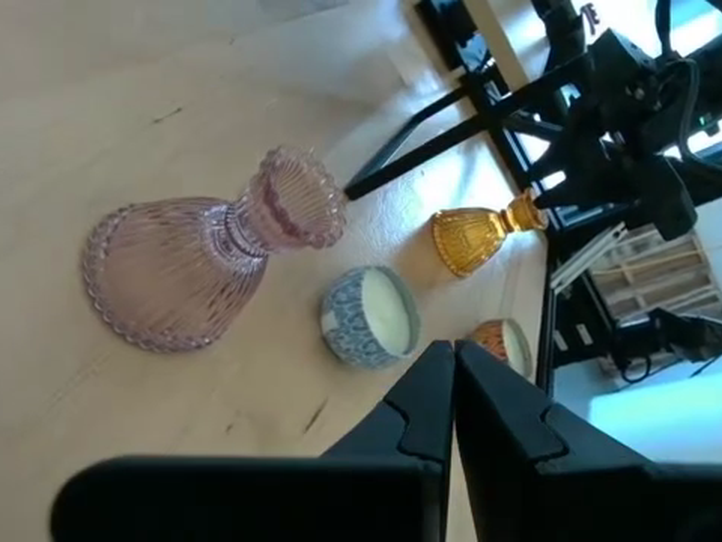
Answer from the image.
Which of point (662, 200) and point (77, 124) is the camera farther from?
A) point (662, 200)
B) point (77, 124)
A)
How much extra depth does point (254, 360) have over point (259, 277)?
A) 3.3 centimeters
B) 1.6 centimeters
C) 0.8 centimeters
A)
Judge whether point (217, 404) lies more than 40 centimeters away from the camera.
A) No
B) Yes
A)
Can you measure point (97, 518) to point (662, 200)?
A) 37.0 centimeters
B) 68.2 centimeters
A)
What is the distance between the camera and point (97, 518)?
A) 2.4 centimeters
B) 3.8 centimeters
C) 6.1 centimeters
B)
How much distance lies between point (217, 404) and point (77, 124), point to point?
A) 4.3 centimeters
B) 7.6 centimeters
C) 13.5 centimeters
C)
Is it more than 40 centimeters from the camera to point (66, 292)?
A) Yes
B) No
B)
